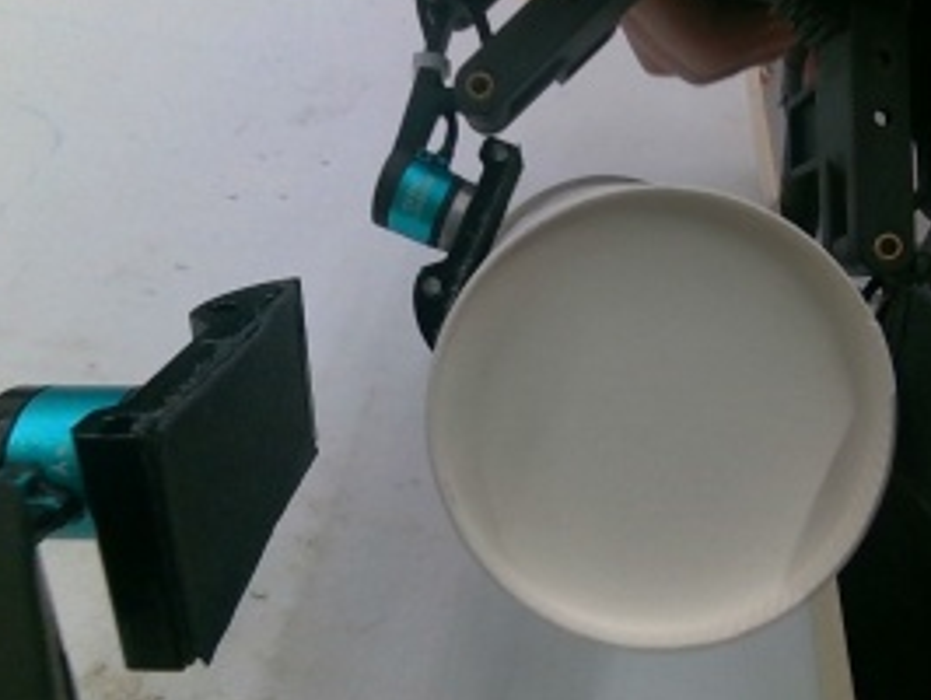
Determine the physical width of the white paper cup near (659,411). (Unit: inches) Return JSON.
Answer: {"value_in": 2.0}
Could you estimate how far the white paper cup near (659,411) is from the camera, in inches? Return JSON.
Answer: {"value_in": 3.3}
